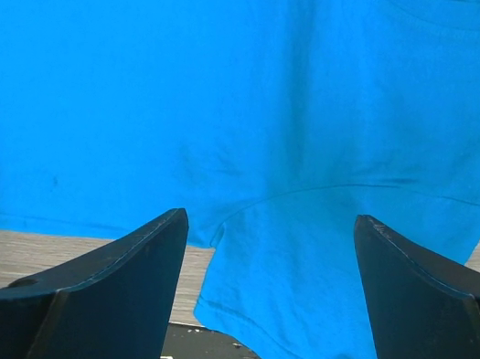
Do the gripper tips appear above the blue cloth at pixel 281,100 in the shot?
No.
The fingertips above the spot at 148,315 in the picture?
Yes.
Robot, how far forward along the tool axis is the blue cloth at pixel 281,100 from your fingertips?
125 millimeters.
